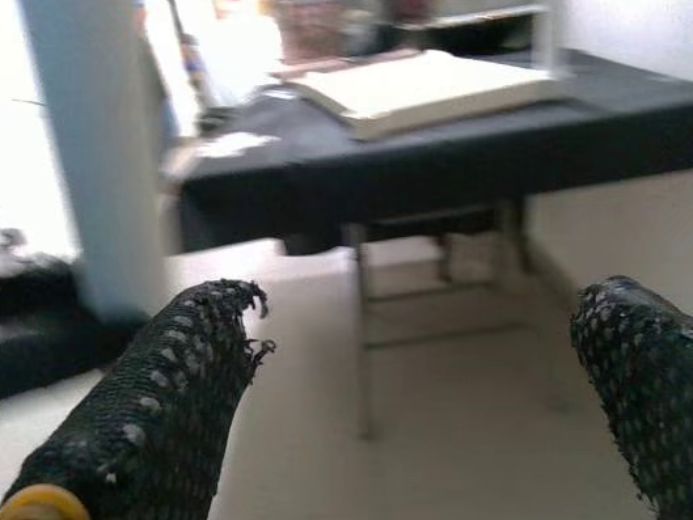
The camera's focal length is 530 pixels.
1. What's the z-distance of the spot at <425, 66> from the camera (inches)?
42.6 in from the camera.
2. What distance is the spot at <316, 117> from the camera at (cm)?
98.4 cm.
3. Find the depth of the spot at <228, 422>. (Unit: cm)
About 8.5 cm.
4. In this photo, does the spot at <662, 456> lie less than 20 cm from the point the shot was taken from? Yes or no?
Yes
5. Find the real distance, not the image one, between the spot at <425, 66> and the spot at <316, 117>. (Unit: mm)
Roughly 270 mm.
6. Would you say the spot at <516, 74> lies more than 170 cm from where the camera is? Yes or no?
No
